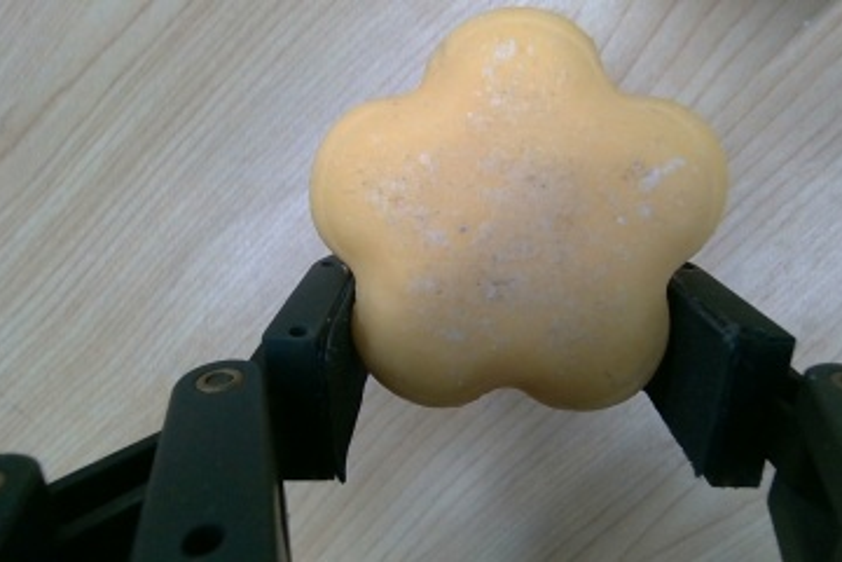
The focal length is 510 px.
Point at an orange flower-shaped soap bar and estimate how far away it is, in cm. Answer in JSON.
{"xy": [520, 188], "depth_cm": 6.1}
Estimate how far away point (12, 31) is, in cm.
13.8
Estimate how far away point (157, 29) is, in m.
0.136
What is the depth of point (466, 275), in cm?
6.3
